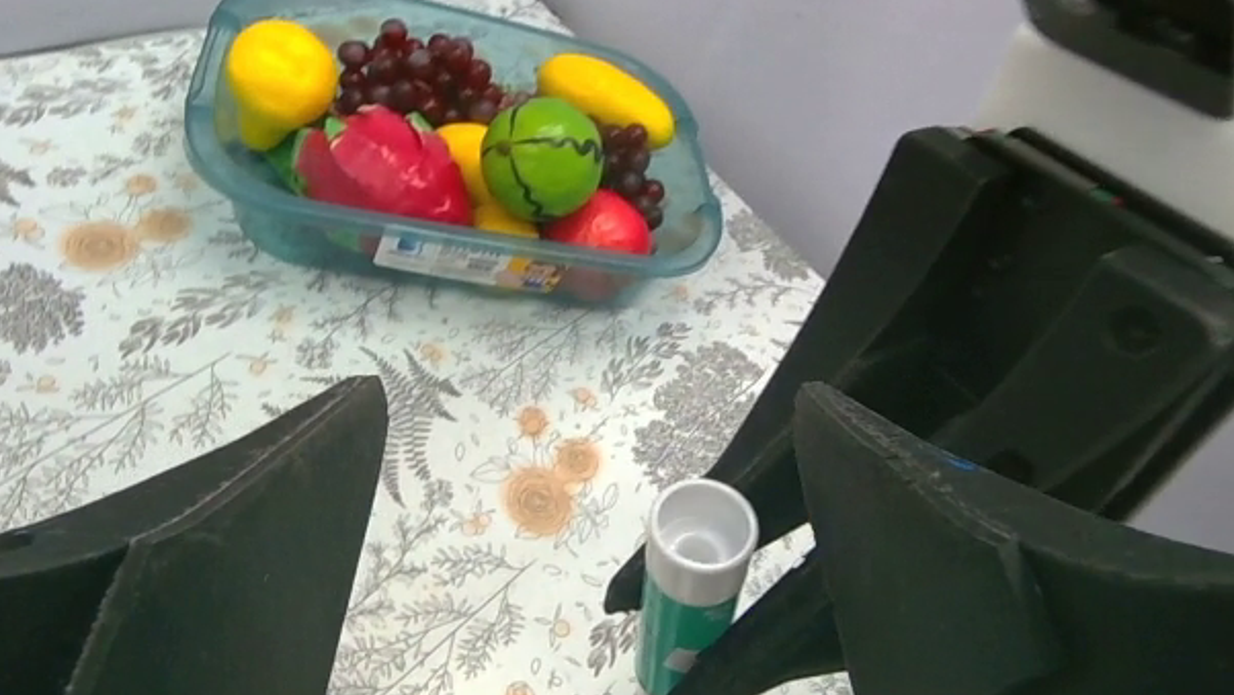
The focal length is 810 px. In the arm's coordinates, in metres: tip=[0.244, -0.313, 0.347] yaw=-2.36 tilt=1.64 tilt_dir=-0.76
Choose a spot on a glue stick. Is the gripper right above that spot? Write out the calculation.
Glue stick: pixel (689, 593)
Where the gripper would land: below the picture
Gap right in the picture ≈ 0.026 m
Gap up in the picture ≈ -0.027 m (as if seen from straight overhead; perspective puts the point's pixel above the landing spot)
Picture right, in the arm's axes = (cos(yaw), sin(yaw)) = (cos(-2.36), sin(-2.36)) = (-0.710, -0.704)
Picture up, in the arm's axes = (-sin(yaw), cos(yaw)) = (0.704, -0.710)
Move = gap right * picture right + gap up * picture up = 0.026 * (-0.710, -0.704) + (-0.027) * (0.704, -0.710) = (-0.037, 0.001) m
Goal = tip + move = (0.244, -0.313) + (-0.037, 0.001) = (0.207, -0.312) m
Distance to move = sqrt((-0.037)^2 + 0.001^2) = 0.037 m
Lined up (within 0.02 m)? 0.037 >= 0.02, so no
